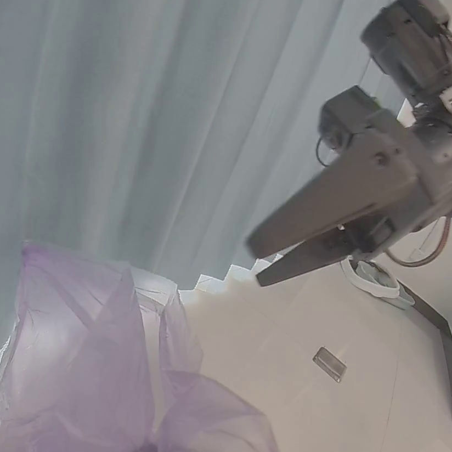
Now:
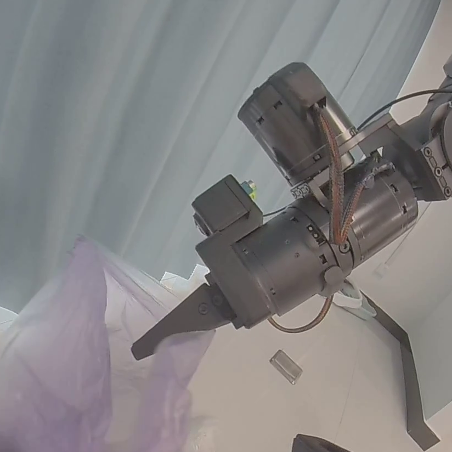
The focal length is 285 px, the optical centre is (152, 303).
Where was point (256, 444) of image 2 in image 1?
[305, 446]
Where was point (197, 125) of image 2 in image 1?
[223, 122]
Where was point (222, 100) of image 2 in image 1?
[247, 95]
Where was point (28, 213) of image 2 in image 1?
[62, 226]
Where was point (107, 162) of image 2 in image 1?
[136, 168]
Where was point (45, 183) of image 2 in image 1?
[77, 194]
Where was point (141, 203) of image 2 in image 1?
[174, 207]
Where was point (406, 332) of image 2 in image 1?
[446, 320]
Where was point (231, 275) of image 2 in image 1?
moved
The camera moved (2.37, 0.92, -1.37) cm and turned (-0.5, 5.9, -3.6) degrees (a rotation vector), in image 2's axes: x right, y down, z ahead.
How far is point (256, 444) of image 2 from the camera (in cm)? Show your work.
Match in image 1: (305, 446)
Lens distortion: too large to triangulate
Depth by eye ≈ 63.7 cm
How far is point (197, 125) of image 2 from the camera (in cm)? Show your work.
Match in image 1: (223, 122)
Lens distortion: too large to triangulate
Depth by eye ≈ 60.2 cm
